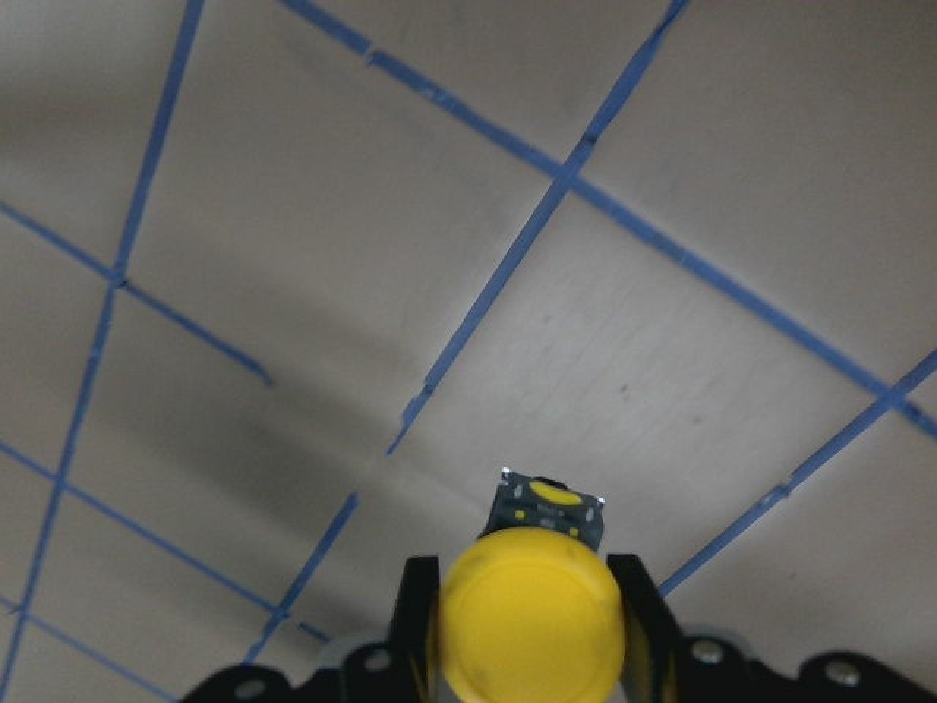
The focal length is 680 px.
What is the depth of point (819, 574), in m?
0.489
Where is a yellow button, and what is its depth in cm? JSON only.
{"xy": [532, 621], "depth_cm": 13.9}
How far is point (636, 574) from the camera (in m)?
0.144
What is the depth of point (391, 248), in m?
0.441
